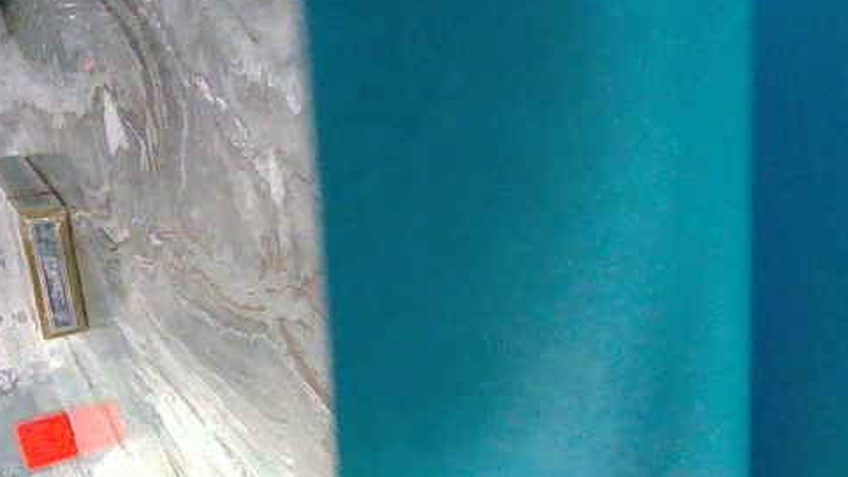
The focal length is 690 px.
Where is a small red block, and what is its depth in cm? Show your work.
Location: (44, 439)
Edges: (39, 417), (54, 462)
Apparent size = sqrt((54 - 39)^2 + (462 - 417)^2) = 47 px
Physical size ≈ 3.1 cm
Depth = focal length * physical size / apparent size = 690 * 3.1 / 47 = 45.5 cm
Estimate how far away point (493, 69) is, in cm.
6.9
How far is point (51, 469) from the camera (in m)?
0.676
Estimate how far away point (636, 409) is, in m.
0.063
